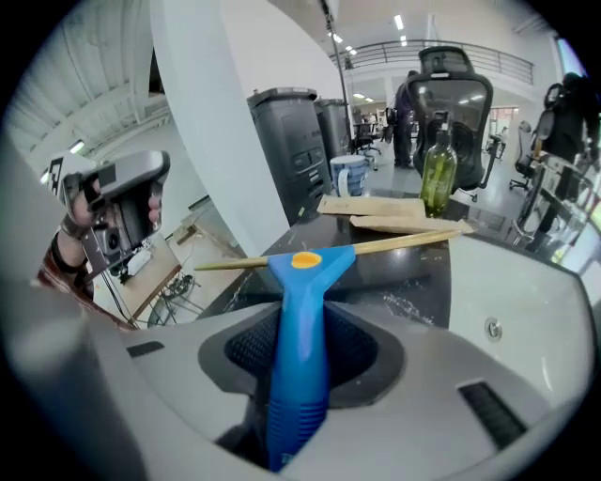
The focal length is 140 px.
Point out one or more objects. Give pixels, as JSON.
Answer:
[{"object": "blue handle", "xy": [299, 348]}]

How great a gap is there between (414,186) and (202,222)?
328.0 centimetres

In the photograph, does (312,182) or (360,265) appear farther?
(312,182)

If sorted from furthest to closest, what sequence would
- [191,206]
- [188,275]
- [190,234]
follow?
[191,206], [190,234], [188,275]

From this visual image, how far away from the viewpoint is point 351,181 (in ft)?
0.938

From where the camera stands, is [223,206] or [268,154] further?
[268,154]

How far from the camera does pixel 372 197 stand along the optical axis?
0.276m

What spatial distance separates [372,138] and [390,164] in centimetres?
81.0

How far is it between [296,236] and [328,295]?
0.446ft

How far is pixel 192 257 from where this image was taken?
6.397ft

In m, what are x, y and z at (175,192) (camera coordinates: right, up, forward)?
(-3.153, 1.087, 2.741)

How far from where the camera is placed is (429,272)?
15.1cm

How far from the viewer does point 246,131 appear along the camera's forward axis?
1.549 ft

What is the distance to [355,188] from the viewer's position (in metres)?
0.298

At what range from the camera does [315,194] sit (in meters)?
1.148

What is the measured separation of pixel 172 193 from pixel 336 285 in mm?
4256

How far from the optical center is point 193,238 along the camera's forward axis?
8.068 feet

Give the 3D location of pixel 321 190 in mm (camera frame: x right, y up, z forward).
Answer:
(165, 392, 1179)
